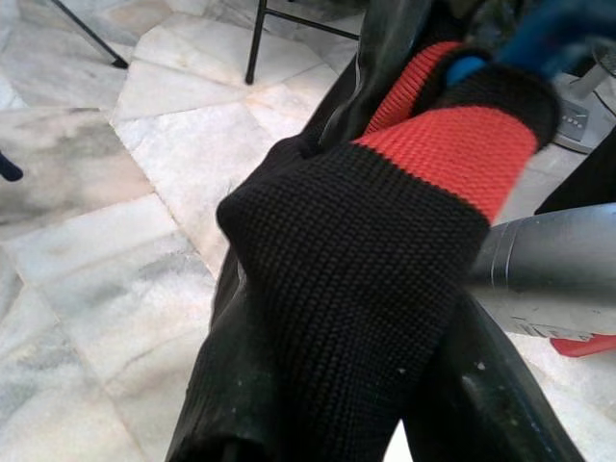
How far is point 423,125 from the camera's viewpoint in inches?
2.50

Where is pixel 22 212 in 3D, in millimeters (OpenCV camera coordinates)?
(-615, -47, 823)

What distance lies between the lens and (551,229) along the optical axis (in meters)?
0.290

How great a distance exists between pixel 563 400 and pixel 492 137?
3.335 feet

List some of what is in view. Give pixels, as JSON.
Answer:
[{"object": "red band", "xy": [456, 152]}]

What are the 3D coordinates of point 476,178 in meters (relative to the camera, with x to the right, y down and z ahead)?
(0.026, -0.009, 0.061)

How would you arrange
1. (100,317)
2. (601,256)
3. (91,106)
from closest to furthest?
(601,256)
(100,317)
(91,106)

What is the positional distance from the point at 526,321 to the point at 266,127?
2.786 feet

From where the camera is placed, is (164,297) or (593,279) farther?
(164,297)

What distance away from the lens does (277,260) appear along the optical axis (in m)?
0.058

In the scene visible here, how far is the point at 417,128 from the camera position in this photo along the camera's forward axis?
0.063 metres

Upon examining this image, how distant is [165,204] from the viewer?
0.883 meters

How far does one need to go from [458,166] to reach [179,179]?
926 millimetres

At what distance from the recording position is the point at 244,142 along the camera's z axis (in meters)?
0.996

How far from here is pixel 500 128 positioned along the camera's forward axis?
0.063m

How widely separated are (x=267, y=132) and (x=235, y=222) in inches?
39.45

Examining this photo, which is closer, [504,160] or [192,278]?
[504,160]

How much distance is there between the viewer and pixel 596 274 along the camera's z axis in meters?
0.256
